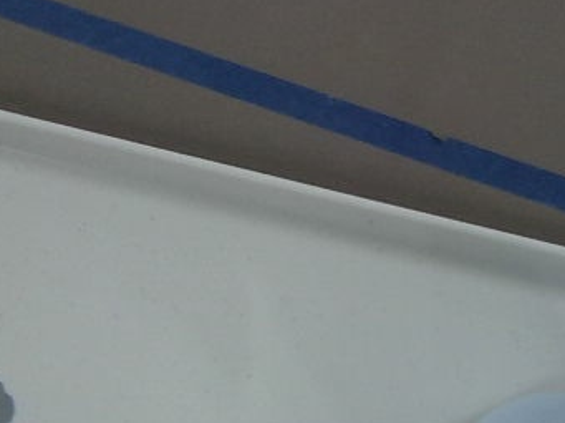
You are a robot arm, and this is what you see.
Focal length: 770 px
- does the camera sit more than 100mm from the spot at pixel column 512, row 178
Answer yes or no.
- yes
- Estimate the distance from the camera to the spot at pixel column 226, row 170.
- 219mm
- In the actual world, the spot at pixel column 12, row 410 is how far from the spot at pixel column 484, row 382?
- 130mm
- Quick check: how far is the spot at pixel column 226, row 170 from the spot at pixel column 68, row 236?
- 48mm
